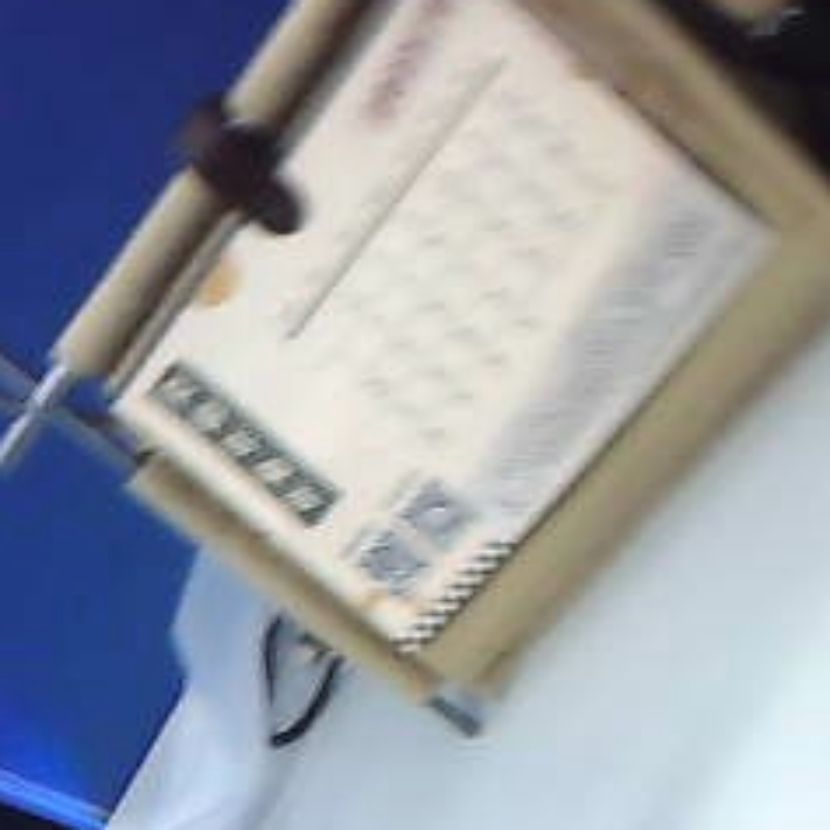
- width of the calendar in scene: 10.7 cm.
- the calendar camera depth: 43.7 cm.
